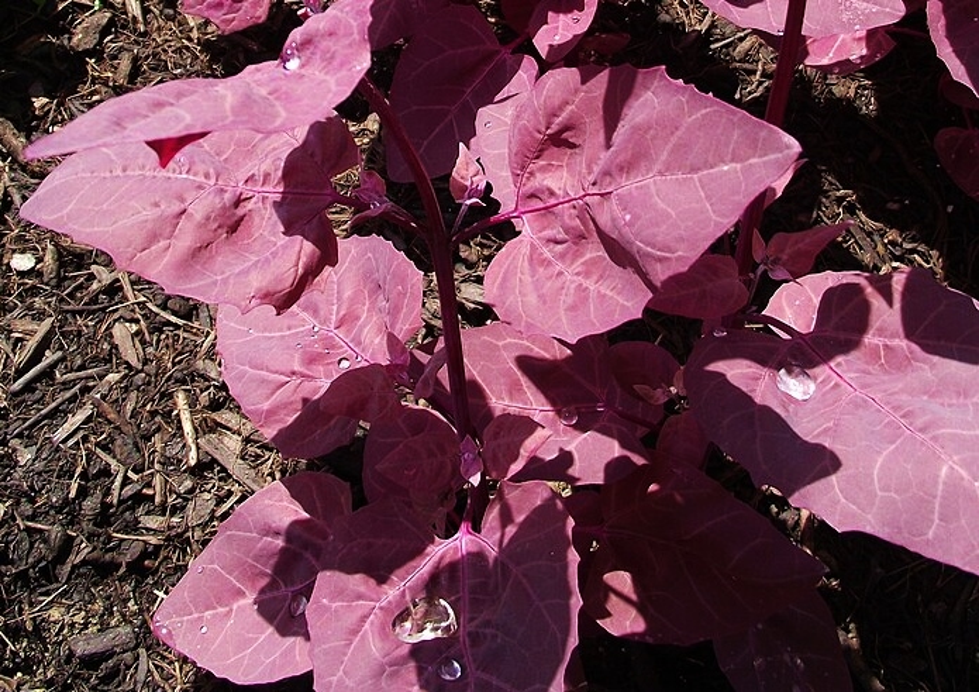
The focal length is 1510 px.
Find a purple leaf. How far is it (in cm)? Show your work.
Position in the image: (207, 210)
Edges: (21, 213), (337, 199)
Size in pixels = √((337 − 21)² + (213 − 199)²) = 316 px
Real size ≈ 7.0 cm
Depth = focal length × real size / size in pixels = 1510 × 7.0 / 316 = 33.4 cm
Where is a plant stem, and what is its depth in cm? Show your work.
Position in the image: (437, 255)
Edges: (366, 78), (474, 439)
Size in pixels = √((474 − 366)² + (439 − 78)²) = 377 px
Real size ≈ 8.6 cm
Depth = focal length × real size / size in pixels = 1510 × 8.6 / 377 = 34.4 cm
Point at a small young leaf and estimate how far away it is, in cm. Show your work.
Position in the image: (257, 582)
Edges: (206, 667), (321, 475)
Size in pixels = √((321 − 206)² + (667 − 475)²) = 224 px
Real size ≈ 6.0 cm
Depth = focal length × real size / size in pixels = 1510 × 6.0 / 224 = 40.4 cm
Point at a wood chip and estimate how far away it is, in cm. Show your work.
Position in the image: (103, 643)
Edges: (69, 647), (135, 637)
Size in pixels = √((135 − 69)² + (647 − 637)²) = 67 px
Real size ≈ 2.0 cm
Depth = focal length × real size / size in pixels = 1510 × 2.0 / 67 = 45.1 cm
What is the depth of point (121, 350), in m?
0.489
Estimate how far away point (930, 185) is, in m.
0.511
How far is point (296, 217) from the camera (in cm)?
33.5
